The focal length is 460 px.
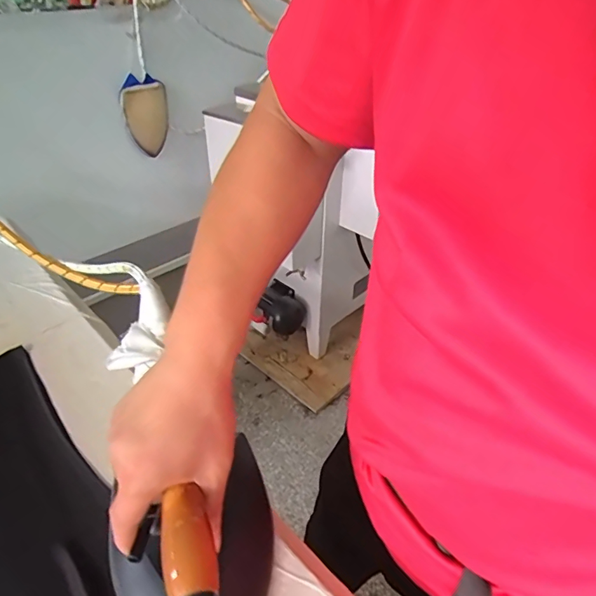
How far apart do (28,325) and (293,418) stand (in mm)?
1120

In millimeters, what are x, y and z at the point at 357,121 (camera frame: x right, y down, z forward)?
(41, -120, 311)

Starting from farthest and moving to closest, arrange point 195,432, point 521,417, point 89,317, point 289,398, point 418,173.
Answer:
point 289,398
point 89,317
point 195,432
point 418,173
point 521,417

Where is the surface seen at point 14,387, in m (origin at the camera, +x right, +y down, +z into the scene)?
(-0.340, 0.108, 0.546)

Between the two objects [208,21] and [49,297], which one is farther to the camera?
[208,21]

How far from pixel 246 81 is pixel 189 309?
1.366 metres

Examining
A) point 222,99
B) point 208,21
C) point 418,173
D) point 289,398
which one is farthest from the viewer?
point 289,398

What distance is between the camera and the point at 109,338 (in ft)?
2.006

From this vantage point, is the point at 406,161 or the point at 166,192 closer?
the point at 406,161

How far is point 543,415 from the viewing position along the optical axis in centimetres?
21.4

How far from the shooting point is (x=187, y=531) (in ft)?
0.921

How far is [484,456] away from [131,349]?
306 millimetres

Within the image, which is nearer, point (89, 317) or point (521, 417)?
point (521, 417)

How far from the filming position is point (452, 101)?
22.7cm

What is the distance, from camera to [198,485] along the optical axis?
314mm

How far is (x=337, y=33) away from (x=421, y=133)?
0.093 meters

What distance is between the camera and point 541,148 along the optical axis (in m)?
0.189

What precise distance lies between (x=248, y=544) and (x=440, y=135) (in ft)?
1.089

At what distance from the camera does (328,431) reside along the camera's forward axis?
5.097ft

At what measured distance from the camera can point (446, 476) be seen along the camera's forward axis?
0.268 m

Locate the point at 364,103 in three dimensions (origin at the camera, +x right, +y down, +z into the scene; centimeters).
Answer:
(4.4, -12.8, 30.0)

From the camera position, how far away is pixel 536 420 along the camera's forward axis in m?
0.217

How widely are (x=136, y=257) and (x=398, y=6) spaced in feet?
4.781
